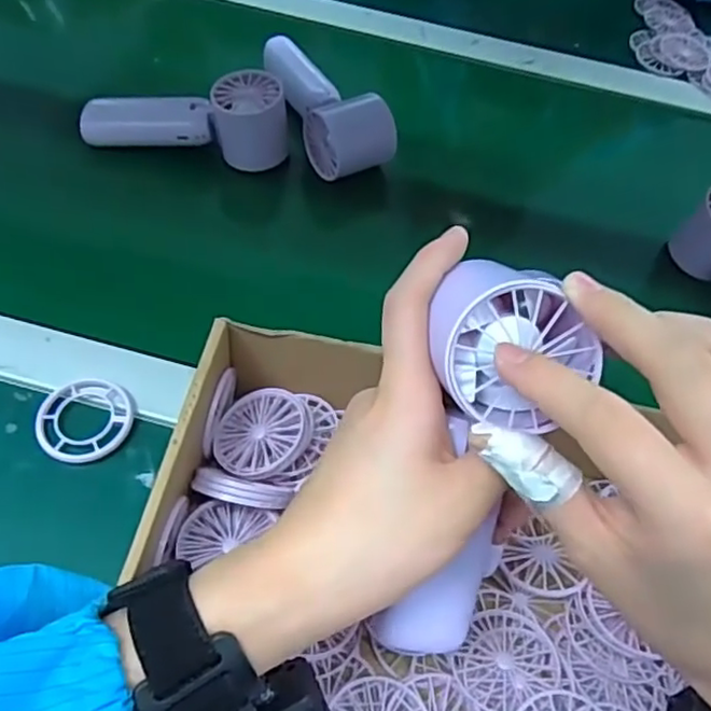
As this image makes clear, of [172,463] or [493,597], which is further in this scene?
[493,597]

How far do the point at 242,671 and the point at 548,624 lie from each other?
0.191 m

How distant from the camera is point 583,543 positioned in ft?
0.736

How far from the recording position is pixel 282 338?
364 mm

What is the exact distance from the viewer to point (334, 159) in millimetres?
525

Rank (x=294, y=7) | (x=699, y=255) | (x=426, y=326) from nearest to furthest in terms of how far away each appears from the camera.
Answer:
(x=426, y=326)
(x=699, y=255)
(x=294, y=7)

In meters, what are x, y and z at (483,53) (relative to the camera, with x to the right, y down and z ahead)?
(0.124, -0.293, 0.671)

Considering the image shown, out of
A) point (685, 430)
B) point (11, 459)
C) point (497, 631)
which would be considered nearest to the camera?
point (685, 430)

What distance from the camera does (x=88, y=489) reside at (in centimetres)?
38.9

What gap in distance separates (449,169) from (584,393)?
0.849m

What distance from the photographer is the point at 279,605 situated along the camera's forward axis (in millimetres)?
226

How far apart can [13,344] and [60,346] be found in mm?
28

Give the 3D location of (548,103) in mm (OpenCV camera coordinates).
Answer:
(265, -345, 947)

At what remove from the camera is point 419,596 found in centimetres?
28.2

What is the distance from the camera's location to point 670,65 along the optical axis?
67.4 centimetres

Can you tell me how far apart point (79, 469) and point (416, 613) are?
217 millimetres

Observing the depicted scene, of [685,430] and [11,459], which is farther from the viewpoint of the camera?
[11,459]

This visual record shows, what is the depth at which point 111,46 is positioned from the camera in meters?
0.944

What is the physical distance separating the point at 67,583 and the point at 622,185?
0.869 meters

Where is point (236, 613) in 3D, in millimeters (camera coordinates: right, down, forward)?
(-39, 84, 224)

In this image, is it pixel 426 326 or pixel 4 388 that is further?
pixel 4 388

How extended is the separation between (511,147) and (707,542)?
0.877 metres

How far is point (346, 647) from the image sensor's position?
33.6cm
